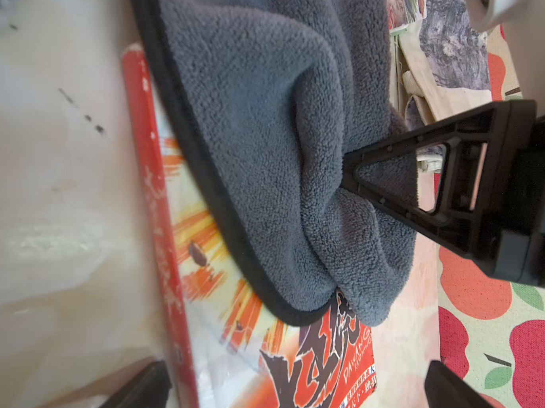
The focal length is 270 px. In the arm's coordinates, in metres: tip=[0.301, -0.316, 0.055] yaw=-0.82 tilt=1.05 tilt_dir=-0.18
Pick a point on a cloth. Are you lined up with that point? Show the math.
Cloth: pixel (268, 62)
Going straight down, the gripper lands at: (244, 353)
Gap right in the picture ≈ -0.011 m, ignoring height (the point only appears right of the landing spot because of the viewpoint)
Gap up in the picture ≈ 0.104 m
Picture right, in the arm's axes = (cos(yaw), sin(yaw)) = (cos(-0.82), sin(-0.82)) = (0.682, -0.731)
Picture up, in the arm's axes = (-sin(yaw), cos(yaw)) = (0.731, 0.682)
Move = gap right * picture right + gap up * picture up = -0.011 * (0.682, -0.731) + 0.104 * (0.731, 0.682) = (0.069, 0.079) m
Target = tip + move = (0.301, -0.316) + (0.069, 0.079) = (0.370, -0.237) m
Length of the move = sqrt(0.069^2 + 0.079^2) = 0.105 m
Lined up (within 0.02 m)? 0.105 >= 0.02, so no
